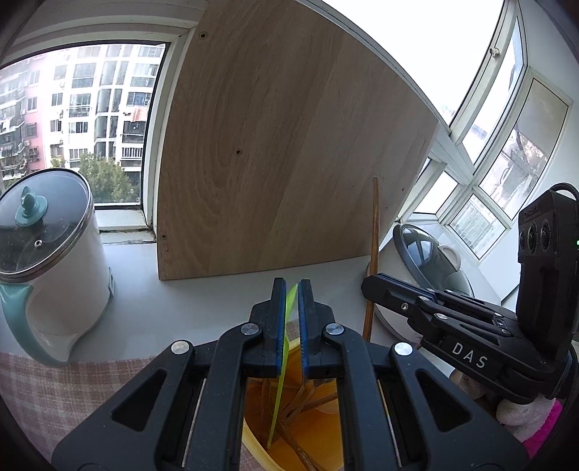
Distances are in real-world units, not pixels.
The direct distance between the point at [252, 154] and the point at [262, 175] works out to three centimetres.
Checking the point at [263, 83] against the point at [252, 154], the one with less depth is the point at [263, 83].
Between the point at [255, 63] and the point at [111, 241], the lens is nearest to the point at [255, 63].
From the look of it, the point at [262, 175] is twenty-eight centimetres from the camera.
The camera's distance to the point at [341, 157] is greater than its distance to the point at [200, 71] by sixteen centimetres.
